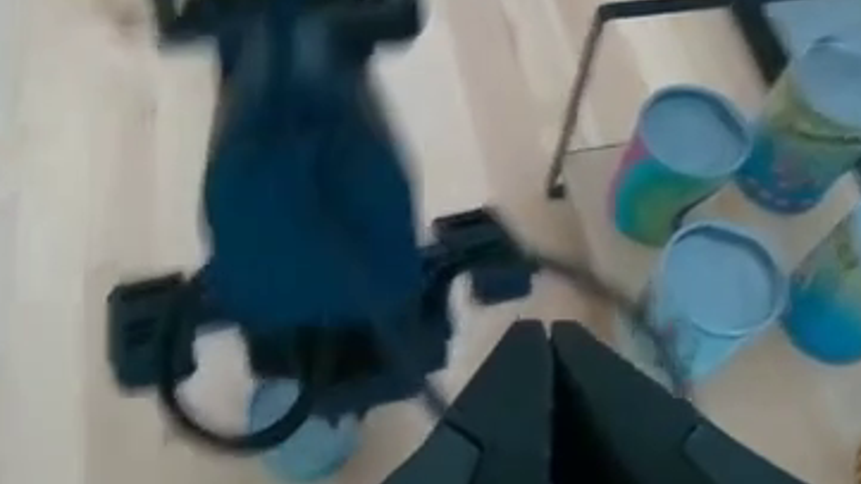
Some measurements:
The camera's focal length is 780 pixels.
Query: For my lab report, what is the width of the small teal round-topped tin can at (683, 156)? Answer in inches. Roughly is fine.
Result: About 2 in.
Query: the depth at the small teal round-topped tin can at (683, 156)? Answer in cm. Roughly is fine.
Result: About 43 cm.
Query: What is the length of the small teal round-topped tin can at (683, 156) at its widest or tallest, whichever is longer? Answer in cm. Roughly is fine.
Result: About 10 cm.
